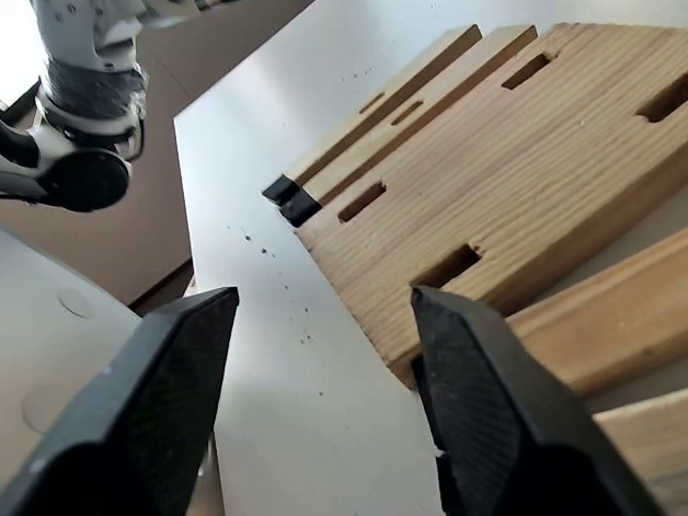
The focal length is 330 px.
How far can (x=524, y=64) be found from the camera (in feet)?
0.703

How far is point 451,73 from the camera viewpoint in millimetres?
258

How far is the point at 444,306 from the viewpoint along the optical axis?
7.8 centimetres

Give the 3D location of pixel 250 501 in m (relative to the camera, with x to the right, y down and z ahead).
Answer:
(-0.049, 0.127, 0.166)

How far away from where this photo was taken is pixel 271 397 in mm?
200

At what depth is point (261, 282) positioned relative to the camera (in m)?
0.273

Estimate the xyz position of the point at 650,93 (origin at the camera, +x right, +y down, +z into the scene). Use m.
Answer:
(0.138, -0.074, 0.154)

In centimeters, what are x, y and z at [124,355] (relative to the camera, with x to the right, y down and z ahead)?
(-4.1, 1.8, 6.1)

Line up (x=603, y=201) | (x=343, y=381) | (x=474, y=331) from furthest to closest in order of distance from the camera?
1. (x=343, y=381)
2. (x=603, y=201)
3. (x=474, y=331)

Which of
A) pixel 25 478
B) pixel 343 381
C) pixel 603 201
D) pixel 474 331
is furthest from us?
pixel 343 381

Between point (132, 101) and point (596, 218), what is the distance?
0.375 meters

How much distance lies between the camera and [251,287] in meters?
0.275

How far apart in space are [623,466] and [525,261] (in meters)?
0.104

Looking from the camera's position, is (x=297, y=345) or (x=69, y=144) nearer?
(x=297, y=345)

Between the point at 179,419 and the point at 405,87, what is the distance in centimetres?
28.4

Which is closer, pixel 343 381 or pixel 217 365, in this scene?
pixel 217 365

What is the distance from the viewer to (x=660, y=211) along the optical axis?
0.144 m

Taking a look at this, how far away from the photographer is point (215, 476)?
18.7cm

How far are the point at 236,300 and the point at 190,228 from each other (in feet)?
1.152

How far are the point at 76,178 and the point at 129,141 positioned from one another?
60 mm

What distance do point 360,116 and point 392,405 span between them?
229 mm

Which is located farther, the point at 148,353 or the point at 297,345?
the point at 297,345

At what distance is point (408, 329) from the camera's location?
0.151 metres
